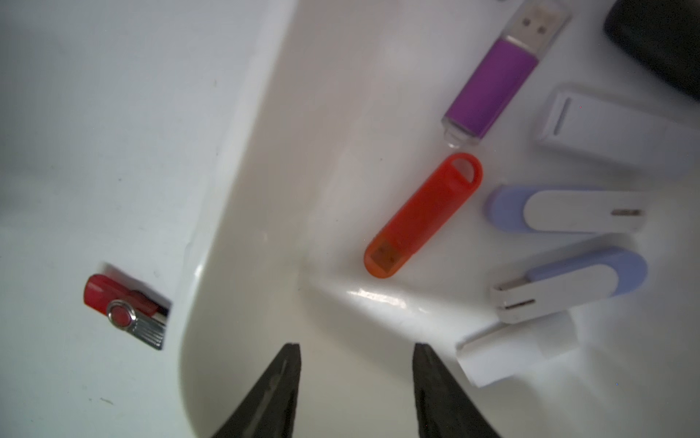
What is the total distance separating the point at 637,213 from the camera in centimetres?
10.4

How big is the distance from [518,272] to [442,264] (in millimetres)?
35

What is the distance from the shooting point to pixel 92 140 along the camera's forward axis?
122mm

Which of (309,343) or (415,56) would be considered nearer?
(415,56)

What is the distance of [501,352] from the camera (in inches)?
4.95

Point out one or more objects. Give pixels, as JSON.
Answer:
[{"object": "white storage box", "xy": [272, 159]}]

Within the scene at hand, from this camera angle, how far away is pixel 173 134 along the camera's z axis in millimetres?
118

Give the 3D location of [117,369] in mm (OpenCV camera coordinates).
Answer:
(-147, 89, 155)

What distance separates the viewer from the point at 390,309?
127 mm

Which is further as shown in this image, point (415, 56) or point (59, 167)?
point (59, 167)

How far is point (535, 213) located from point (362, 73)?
94 millimetres

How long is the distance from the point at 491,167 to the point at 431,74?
4.5 cm

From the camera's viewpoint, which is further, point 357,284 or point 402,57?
point 357,284

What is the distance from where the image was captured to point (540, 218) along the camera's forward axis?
0.108 m

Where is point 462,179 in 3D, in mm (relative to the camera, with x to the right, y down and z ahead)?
(48, -16, 104)

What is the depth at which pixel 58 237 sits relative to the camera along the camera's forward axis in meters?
0.137

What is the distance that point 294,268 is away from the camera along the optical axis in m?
0.126

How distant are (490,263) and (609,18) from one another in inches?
3.75
